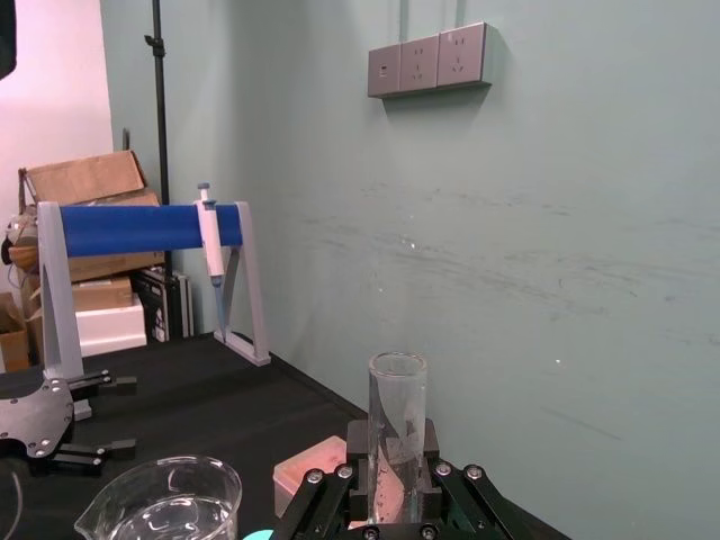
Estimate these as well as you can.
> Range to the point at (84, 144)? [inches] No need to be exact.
93
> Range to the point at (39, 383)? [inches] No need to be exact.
26
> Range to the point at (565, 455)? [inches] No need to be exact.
28
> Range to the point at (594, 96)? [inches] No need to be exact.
24
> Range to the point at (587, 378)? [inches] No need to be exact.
26
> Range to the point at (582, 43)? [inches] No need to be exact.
24
